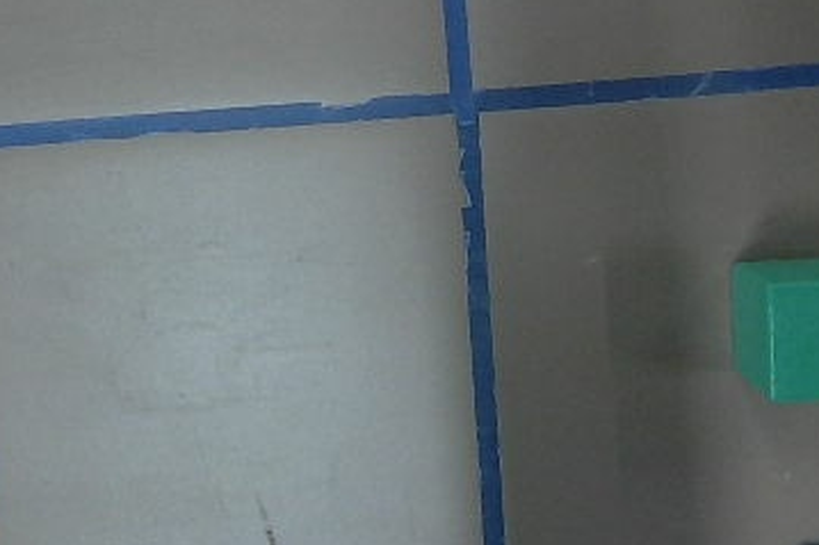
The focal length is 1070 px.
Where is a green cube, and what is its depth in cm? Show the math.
Pixel: (813, 327)
Edges: (812, 258), (812, 402)
Span in the image = 402 − 258 = 144 px
True span ≈ 6.1 cm
Distance = focal length × true span / span in the image = 1070 × 6.1 / 144 = 45.3 cm
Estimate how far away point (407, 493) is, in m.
0.497
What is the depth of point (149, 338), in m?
0.488
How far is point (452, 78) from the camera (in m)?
0.465
